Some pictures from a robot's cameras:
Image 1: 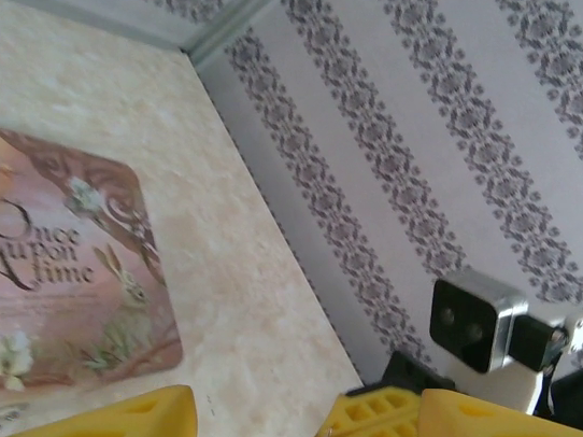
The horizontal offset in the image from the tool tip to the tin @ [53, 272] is 160 mm to the left.
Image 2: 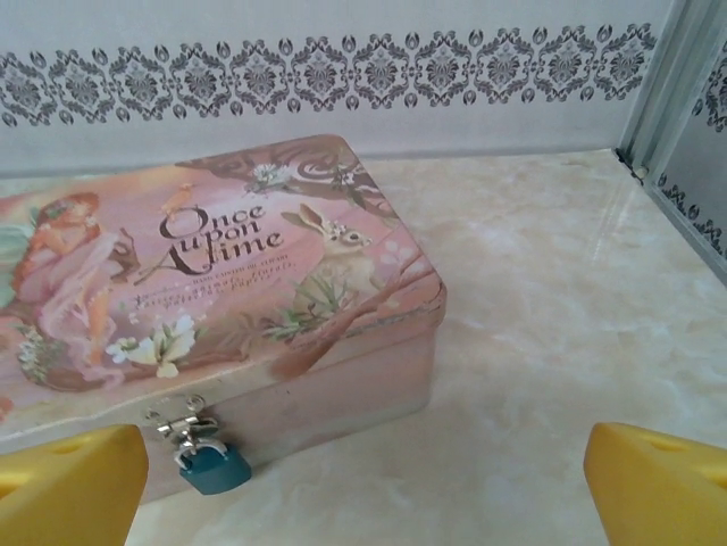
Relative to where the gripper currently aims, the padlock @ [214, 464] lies 66 mm to the left and 87 mm down.
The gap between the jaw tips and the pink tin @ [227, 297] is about 128 mm.
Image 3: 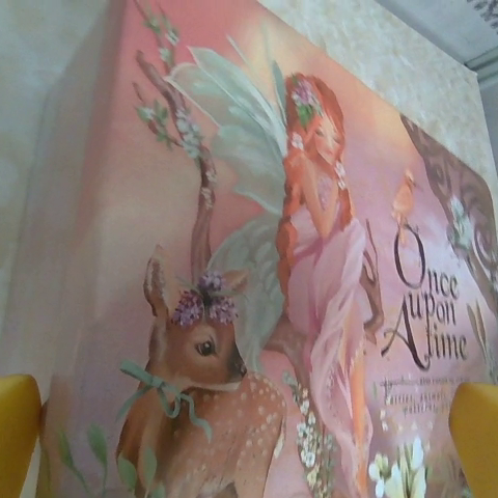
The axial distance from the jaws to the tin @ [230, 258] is 23 mm.
